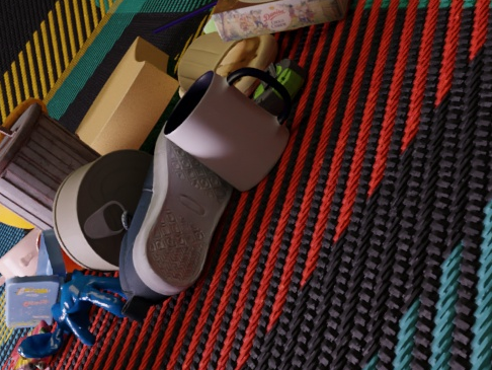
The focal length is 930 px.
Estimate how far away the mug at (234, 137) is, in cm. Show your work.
Edge pixels: (190, 86), (283, 153)
True size parallel to the image plane ≈ 11.1 cm
Size in the image = √((283 − 190)² + (153 − 86)²) = 115 px
Distance = focal length × true size / size in the image = 930 × 11.1 / 115 = 89.8 cm
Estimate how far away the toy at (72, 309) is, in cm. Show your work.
Edge pixels: (95, 275), (37, 358)
True size parallel to the image plane ≈ 11.4 cm
Size in the image = √((95 − 37)² + (358 − 275)²) = 101 px
Distance = focal length × true size / size in the image = 930 × 11.4 / 101 = 105.0 cm
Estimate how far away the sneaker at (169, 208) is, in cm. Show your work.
Edge pixels: (187, 152), (136, 300)
True size parallel to the image plane ≈ 15.8 cm
Size in the image = √((187 − 136)² + (300 − 152)²) = 157 px
Distance = focal length × true size / size in the image = 930 × 15.8 / 157 = 93.6 cm
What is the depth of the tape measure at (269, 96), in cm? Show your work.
Edge pixels: (295, 61), (267, 110)
True size parallel to the image plane ≈ 5.9 cm
Size in the image = √((295 − 267)² + (110 − 61)²) = 56 px
Distance = focal length × true size / size in the image = 930 × 5.9 / 56 = 98.0 cm
